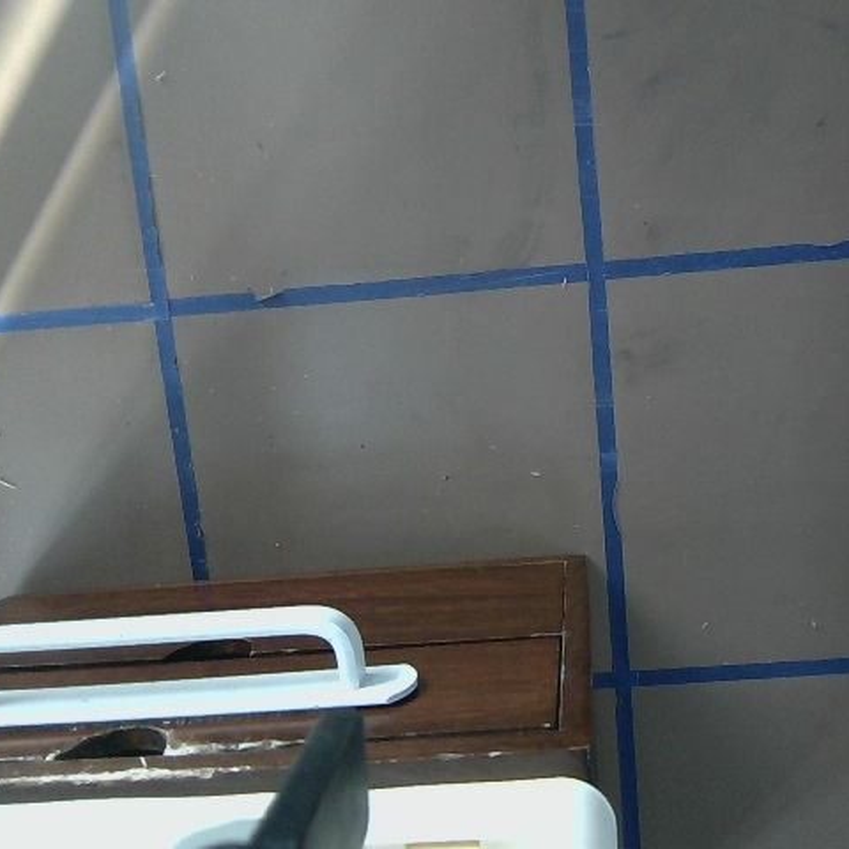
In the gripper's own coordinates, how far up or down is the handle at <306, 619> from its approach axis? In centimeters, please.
Down: 4.1 centimeters
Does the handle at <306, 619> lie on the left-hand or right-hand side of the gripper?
Left
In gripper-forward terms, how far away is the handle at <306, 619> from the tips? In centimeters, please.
17.6 centimeters
